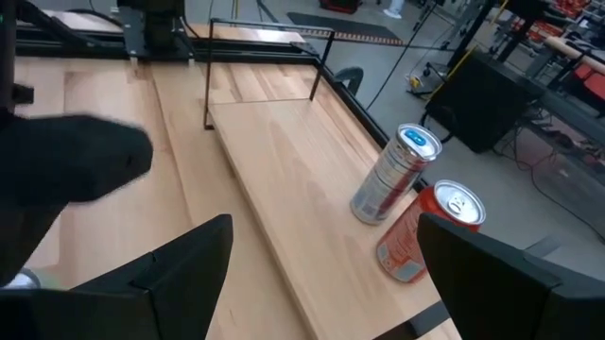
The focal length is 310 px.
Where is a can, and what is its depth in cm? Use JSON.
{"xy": [412, 149], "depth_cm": 32.2}
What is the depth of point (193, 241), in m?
0.08
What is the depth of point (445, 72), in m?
3.14
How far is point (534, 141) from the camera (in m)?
2.83
